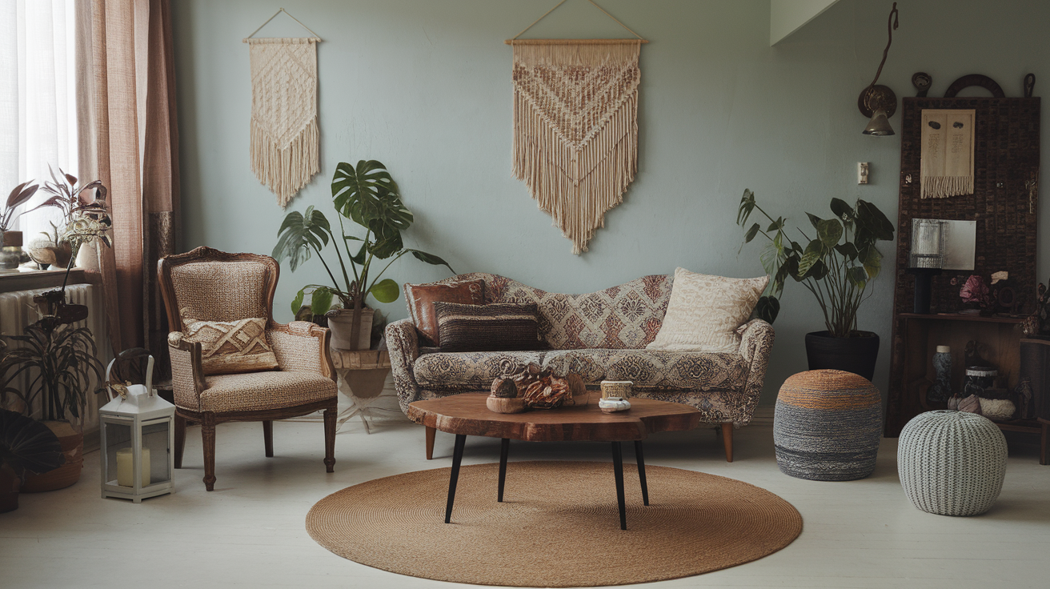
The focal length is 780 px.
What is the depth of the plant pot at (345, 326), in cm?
435.5
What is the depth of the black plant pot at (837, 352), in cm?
411.3
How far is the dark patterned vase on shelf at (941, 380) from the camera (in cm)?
423.0
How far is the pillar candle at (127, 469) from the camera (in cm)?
307.0
